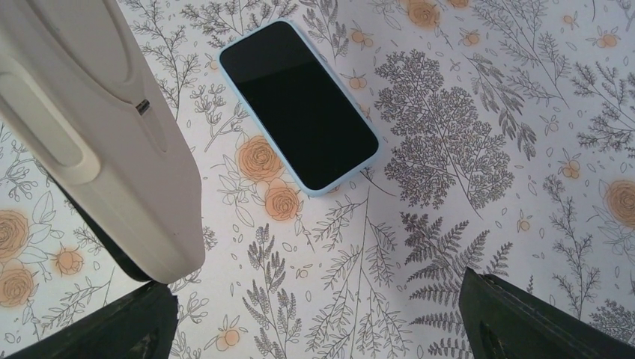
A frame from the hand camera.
Operator: Determine if the end effector, advanced 7 cm along its pointing direction, would still be short of the phone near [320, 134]. (Y/N)
Robot: Y
Operator: Determine if the end effector, advanced 20 cm along its pointing direction, would still be short of the light blue case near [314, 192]. (Y/N)
Robot: N
Operator: Give the lateral move that would center the gripper on the light blue case. [centimetres] Number only. Positive means right.
Robot: -1.0
Operator: Sideways, where's the phone compared to the fingertips, in centimetres? Number only. Positive means right.
Robot: -0.5
